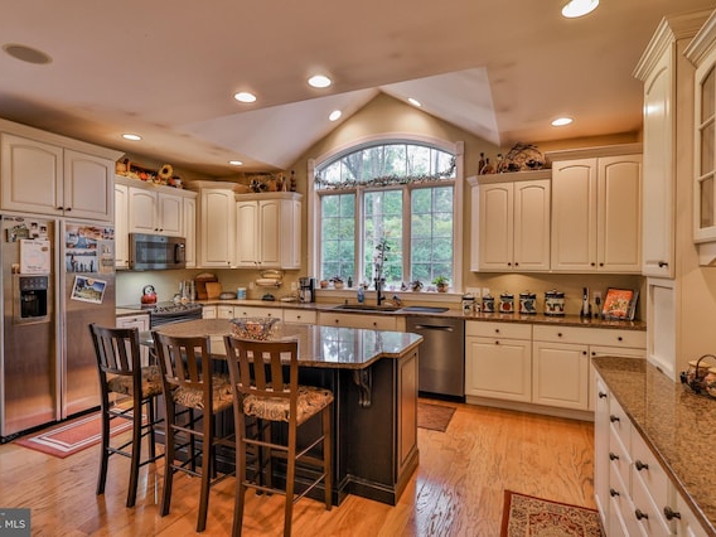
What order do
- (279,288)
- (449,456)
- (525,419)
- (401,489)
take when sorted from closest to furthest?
(401,489)
(449,456)
(525,419)
(279,288)

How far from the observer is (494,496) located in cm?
251

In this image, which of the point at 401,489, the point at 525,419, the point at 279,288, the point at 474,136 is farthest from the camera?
the point at 279,288

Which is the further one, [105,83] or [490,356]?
[490,356]

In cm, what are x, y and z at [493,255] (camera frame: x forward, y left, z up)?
(424, -140, 14)

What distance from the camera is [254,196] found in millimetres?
5399

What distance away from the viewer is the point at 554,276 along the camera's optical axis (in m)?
4.26

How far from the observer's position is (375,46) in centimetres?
230

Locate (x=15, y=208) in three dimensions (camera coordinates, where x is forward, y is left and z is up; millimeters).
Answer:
(3091, 2675, 468)

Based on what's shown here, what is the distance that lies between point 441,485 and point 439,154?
3.60m

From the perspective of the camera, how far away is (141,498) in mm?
2401

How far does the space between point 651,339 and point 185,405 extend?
8.41 ft

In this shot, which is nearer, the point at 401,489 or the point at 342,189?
the point at 401,489

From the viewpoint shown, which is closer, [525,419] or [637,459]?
[637,459]

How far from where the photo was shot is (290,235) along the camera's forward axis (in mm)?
5351

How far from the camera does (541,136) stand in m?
4.09

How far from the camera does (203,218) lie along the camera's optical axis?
5.36 m

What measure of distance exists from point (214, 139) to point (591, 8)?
3.57 m

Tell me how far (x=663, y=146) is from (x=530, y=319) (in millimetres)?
2167

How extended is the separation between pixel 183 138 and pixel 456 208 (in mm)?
3058

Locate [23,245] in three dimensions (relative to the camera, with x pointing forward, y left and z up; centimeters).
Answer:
(312, 264, 18)

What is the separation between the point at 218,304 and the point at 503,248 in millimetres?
3589

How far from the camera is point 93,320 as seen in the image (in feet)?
11.9
